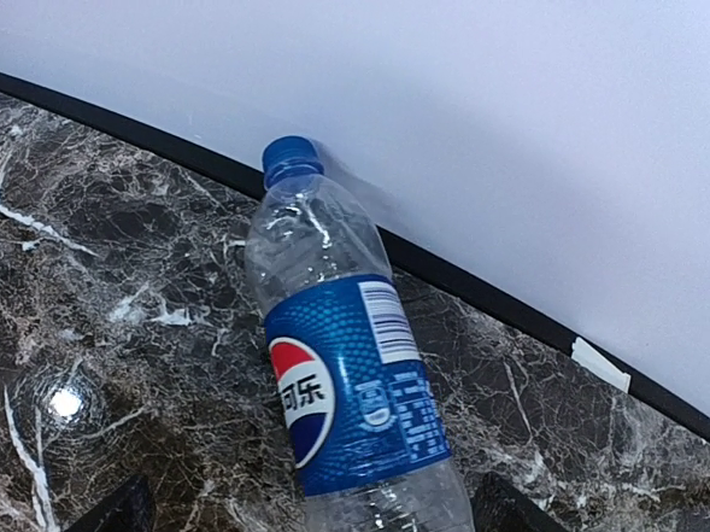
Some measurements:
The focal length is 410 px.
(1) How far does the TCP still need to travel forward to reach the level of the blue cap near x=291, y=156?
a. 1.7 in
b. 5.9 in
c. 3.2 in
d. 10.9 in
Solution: b. 5.9 in
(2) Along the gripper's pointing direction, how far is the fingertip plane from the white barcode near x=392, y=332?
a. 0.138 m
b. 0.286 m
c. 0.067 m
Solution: c. 0.067 m
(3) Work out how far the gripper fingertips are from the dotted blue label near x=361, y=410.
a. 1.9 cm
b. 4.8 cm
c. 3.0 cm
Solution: b. 4.8 cm
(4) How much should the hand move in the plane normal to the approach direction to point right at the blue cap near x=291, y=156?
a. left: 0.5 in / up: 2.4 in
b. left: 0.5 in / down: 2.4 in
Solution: a. left: 0.5 in / up: 2.4 in
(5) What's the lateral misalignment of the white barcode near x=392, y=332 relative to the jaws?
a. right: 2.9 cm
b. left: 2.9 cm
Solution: a. right: 2.9 cm
